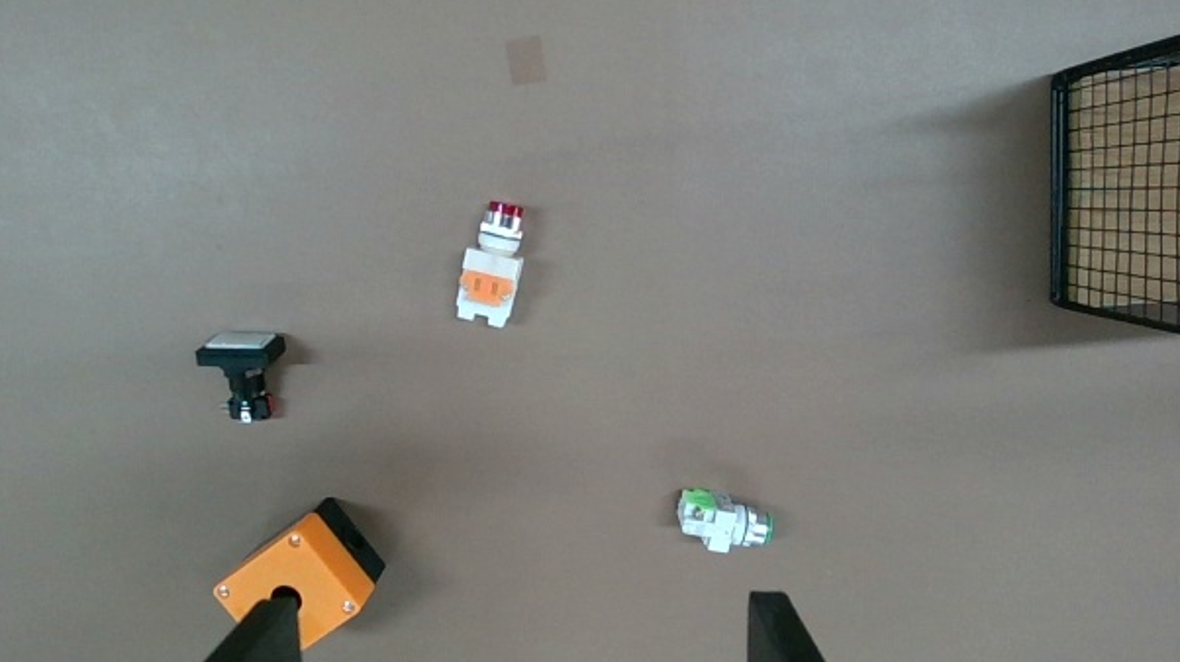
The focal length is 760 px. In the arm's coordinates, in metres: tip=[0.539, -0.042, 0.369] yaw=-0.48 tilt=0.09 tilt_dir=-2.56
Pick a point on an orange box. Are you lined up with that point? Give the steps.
Orange box: at (320, 563)
Spot straight below the gripper: (587, 323)
Gap right in the picture ≈ -0.179 m
Gap up in the picture ≈ -0.152 m
Picture right, in the arm's axes = (cos(yaw), sin(yaw)) = (cos(-0.48), sin(-0.48)) = (0.887, -0.462)
Picture up, in the arm's axes = (-sin(yaw), cos(yaw)) = (0.462, 0.887)
Move = gap right × picture right + gap up × picture up = -0.179 × (0.887, -0.462) + (-0.152) × (0.462, 0.887) = (-0.229, -0.052) m
New position = tip + move = (0.539, -0.042) + (-0.229, -0.052) = (0.310, -0.094) m
Distance to move = √((-0.229)² + (-0.052)²) = 0.235 m
Lined up (within 0.02 m)? 0.235 ≥ 0.02, so no
